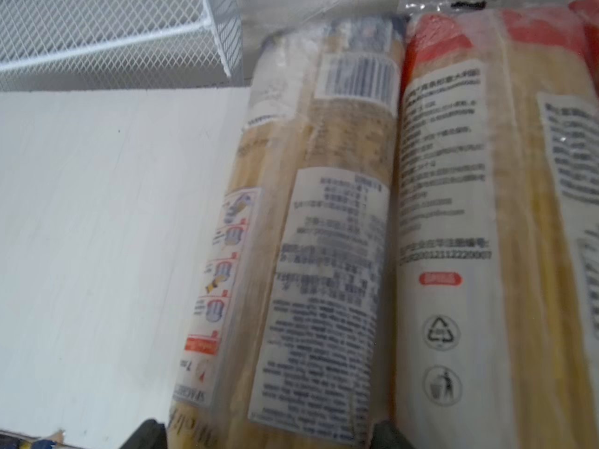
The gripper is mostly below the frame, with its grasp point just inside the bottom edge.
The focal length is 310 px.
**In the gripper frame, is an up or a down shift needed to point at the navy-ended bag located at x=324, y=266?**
up

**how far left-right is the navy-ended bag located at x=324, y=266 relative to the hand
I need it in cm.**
right: 2.2

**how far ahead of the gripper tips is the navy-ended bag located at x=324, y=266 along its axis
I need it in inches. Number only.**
1.6

